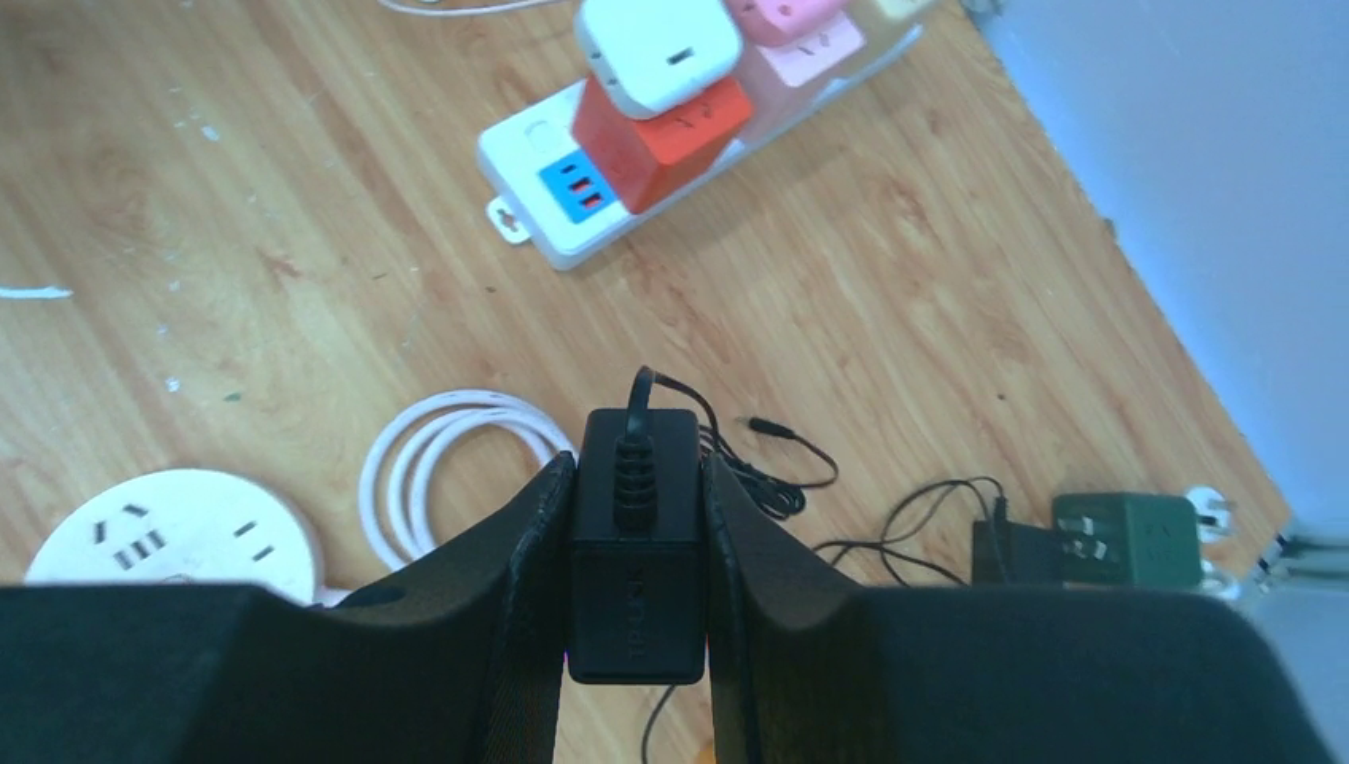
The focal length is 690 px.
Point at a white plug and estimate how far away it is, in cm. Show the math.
Pixel: (662, 46)
Edge pixels: (587, 59), (737, 59)
Size in pixels = 737 - 587 = 150 px
Physical size ~ 6.8 cm
Distance = focal length * physical size / size in pixels = 690 * 6.8 / 150 = 31.3 cm
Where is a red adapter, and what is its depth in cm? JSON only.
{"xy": [653, 155], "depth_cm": 31.0}
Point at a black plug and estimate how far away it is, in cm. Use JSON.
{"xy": [638, 565], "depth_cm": 11.9}
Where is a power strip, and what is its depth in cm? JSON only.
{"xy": [527, 142], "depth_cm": 35.3}
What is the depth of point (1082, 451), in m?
0.468
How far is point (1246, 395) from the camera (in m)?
0.519
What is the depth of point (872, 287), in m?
0.440
